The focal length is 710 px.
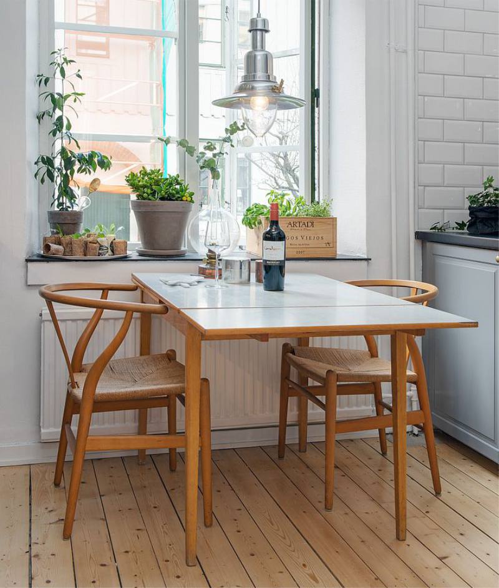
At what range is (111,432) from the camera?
10.5 feet

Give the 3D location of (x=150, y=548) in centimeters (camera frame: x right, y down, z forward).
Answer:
(-33, 85, 236)

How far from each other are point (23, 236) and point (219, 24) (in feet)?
5.20

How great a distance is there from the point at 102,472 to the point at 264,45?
1881 millimetres

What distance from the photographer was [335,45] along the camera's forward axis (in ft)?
12.2

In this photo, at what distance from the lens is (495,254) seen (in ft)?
9.93

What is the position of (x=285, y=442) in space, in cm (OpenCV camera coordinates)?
(18, 72, 344)

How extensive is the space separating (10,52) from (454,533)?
2609 mm

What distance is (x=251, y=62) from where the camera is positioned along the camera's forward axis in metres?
2.68

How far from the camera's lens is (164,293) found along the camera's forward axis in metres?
2.60

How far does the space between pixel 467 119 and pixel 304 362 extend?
1.66 m

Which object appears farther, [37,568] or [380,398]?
[380,398]

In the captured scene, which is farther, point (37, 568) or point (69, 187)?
point (69, 187)

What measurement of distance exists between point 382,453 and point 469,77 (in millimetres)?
1951

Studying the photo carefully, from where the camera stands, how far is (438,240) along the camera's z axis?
11.2ft

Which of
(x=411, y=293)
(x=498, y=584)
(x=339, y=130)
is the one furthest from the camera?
(x=339, y=130)

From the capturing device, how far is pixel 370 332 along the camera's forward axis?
7.06ft

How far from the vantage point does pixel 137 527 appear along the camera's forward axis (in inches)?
98.7

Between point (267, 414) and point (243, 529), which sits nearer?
point (243, 529)

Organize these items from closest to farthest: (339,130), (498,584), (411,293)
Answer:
(498,584) < (411,293) < (339,130)

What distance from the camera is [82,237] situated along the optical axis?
3199mm

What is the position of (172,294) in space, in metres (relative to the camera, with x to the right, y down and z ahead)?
(-0.28, 0.00, 2.57)

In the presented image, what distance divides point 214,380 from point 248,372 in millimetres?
168
